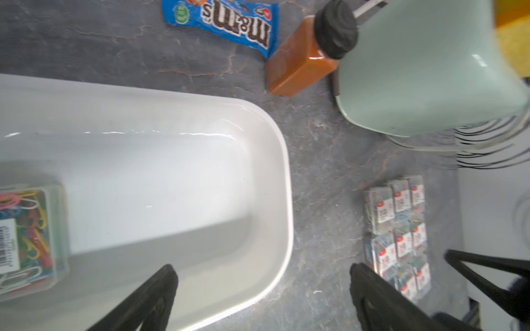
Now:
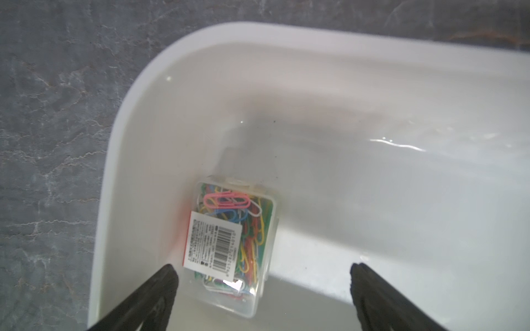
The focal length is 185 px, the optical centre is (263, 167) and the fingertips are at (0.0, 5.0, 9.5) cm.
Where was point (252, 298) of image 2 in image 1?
[53, 274]
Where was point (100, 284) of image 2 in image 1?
out of view
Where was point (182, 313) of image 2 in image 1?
out of view
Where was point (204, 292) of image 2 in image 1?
out of view
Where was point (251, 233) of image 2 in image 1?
[31, 222]
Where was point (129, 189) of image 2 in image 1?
out of view
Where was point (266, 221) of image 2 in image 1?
[45, 209]
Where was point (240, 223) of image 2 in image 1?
[12, 218]
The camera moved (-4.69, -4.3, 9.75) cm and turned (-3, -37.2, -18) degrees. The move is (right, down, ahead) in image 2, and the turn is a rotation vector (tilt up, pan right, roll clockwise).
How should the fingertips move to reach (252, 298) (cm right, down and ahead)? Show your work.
Same point in image 1: (53, 274)
Lens distortion: small
Without the rotation = (53, 274) rotated by (3, 37.2, 18) degrees = (214, 198)
Shift in y = 198 − 298 = -100 px
Pixels from centre = 198 − 167 = 31 px
Depth = (focal length × move down − pixels from centre × move ahead) / shift = (185 × (-4.3) − 31 × 9.75) / (-100) = (-795.5 − 302.25) / (-100) = -1097.75 / (-100) = 11.0 cm
Right of the camera ≈ -0.6 cm
Down from the camera ≈ 7.3 cm
From the fingertips = (right, down, depth) − fingertips = (-0.6, 7.3, 11.0) − (0.0, 5.0, 9.5) = (-0.6, 2.3, 1.5) cm
Between the fingers? no
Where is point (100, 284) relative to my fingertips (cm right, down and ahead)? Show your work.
Same point in image 1: out of view, so can't triangulate
Depth by eye ≈ 7.8 cm
Right of the camera ≈ -6.9 cm
Down from the camera ≈ 4.6 cm
From the fingertips = (right, down, depth) − fingertips = (-6.9, 4.6, 7.8) − (0.0, 5.0, 9.5) = (-6.9, -0.4, -1.7) cm
Between the fingers? no
